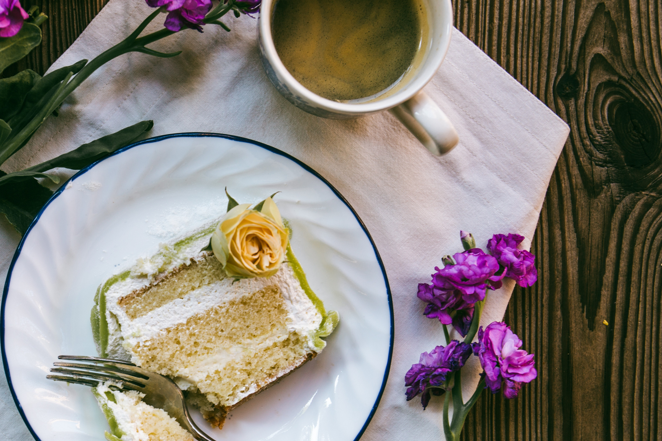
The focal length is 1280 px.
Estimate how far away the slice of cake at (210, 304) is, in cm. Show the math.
Edges: (100, 354), (289, 227)
Physical size ~ 10.9 cm
Apparent size = sqrt((289 - 100)**2 + (354 - 227)**2) = 228 px
Depth = focal length * physical size / apparent size = 1280 * 10.9 / 228 = 61.2 cm
